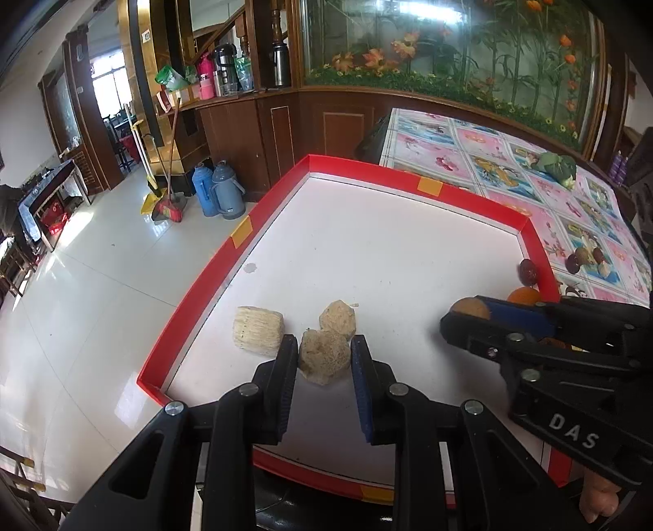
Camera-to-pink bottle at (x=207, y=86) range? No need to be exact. 1.10 metres
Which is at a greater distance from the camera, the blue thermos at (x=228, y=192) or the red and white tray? the blue thermos
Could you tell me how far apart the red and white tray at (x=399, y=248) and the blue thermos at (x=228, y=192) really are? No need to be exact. 1.42 metres
